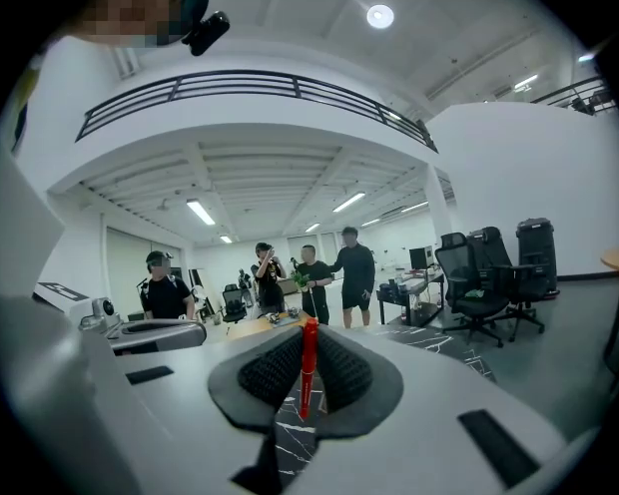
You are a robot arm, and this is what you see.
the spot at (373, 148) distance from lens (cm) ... 168
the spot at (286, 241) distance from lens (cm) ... 584
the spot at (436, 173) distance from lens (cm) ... 240
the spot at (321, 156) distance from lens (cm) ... 211
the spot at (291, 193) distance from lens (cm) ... 318
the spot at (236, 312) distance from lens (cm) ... 337
